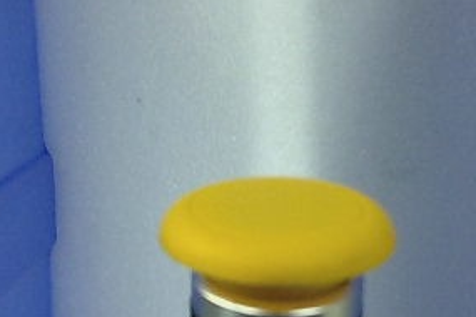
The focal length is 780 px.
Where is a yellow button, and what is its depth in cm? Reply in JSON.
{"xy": [269, 232], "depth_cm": 13.6}
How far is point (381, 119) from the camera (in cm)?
26.5
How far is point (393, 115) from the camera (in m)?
0.264
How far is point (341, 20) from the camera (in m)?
0.259
